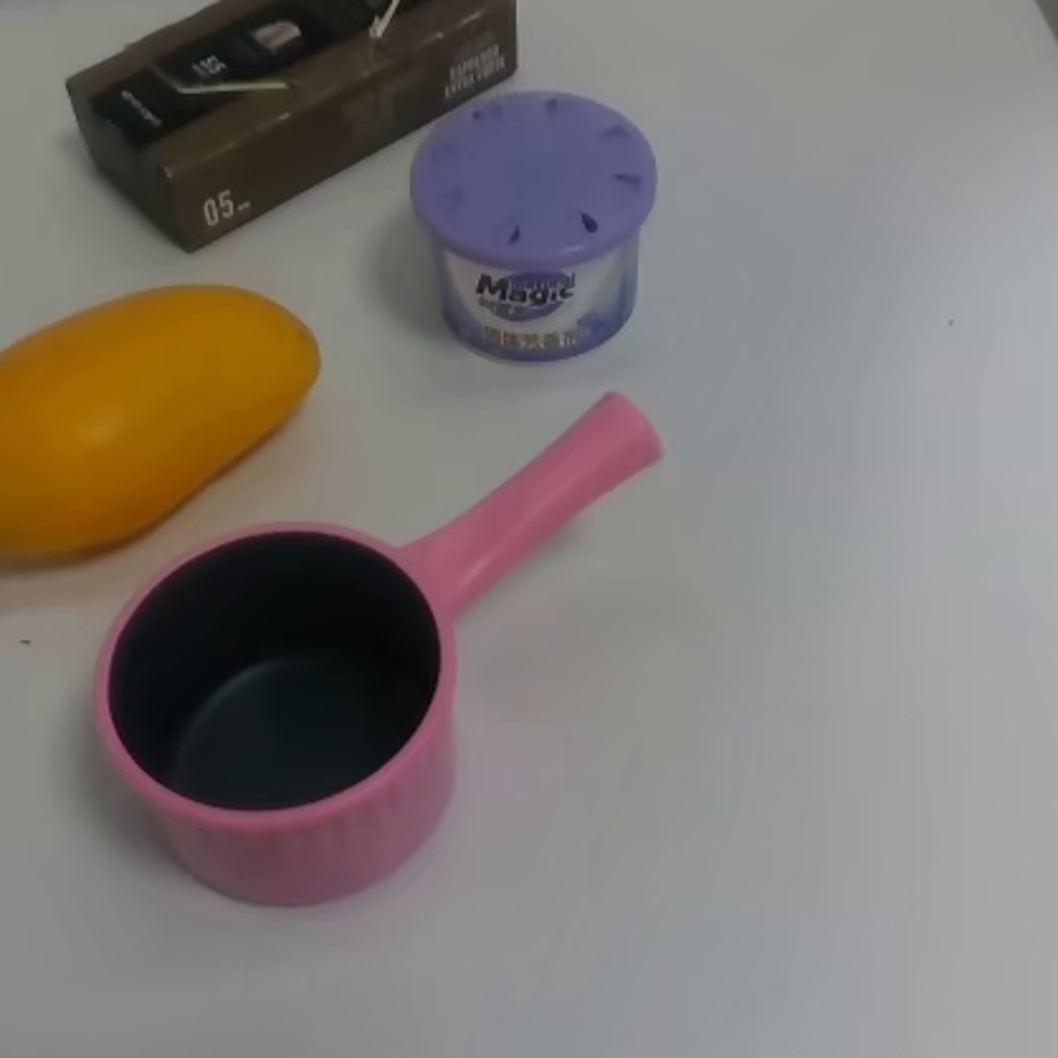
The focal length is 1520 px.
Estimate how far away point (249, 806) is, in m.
0.398
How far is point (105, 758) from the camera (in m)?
0.413
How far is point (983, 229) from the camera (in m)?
0.526
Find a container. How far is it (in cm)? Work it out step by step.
Pixel: (535, 224)
Edge pixels: (534, 92), (534, 360)
Apparent size = 360 - 92 = 268 px
Physical size ≈ 8.4 cm
Depth = focal length * physical size / apparent size = 1520 * 8.4 / 268 = 47.6 cm
